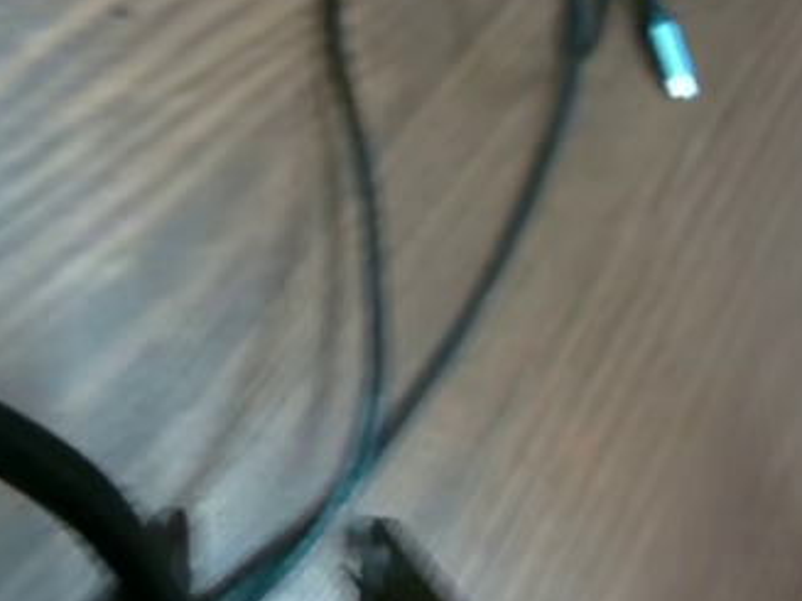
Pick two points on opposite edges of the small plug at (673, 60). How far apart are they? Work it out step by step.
Physical size ≈ 3.2 cm
Endpoints: (659, 16), (687, 100)
Apparent size = √((687 − 659)² + (100 − 16)²) = 89 px
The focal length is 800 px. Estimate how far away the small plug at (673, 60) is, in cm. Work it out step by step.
Distance from the camera = focal length × physical size / apparent size = 800 × 3.2 / 89 = 28.8 cm
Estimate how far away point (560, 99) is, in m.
0.266
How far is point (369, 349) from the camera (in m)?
0.223
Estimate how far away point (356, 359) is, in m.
0.221
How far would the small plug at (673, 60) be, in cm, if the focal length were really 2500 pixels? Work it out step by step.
Distance from the camera = focal length × physical size / apparent size = 2500 × 3.2 / 89 = 89.9 cm
